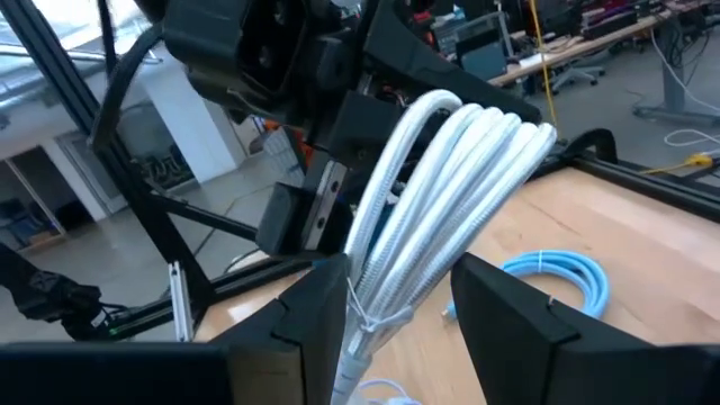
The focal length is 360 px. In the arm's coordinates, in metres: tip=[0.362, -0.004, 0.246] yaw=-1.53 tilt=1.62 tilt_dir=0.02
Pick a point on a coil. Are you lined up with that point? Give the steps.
Coil: pixel (451, 179)
Going straight down, the gripper lands at: (396, 264)
Error right in the picture ≈ 0.023 m
Error up in the picture ≈ 0.000 m
Picture right, in the arm's axes = (cos(yaw), sin(yaw)) = (cos(-1.53), sin(-1.53)) = (0.041, -0.999)
Picture up, in the arm's axes = (-sin(yaw), cos(yaw)) = (0.999, 0.041)
Move = error right · picture right + error up · picture up = 0.023 · (0.041, -0.999) + 0.000 · (0.999, 0.041) = (0.001, -0.023) m
New position = tip + move = (0.362, -0.004) + (0.001, -0.023) = (0.363, -0.027) m
Length of the move = √(0.001² + (-0.023)²) = 0.023 m
Lined up (within 0.02 m)? 0.023 ≥ 0.02, so no
